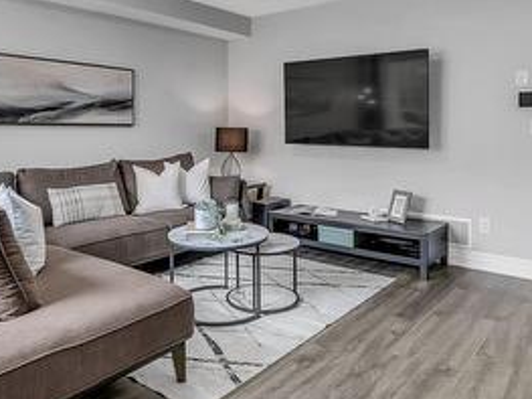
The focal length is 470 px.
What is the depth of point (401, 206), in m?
3.979
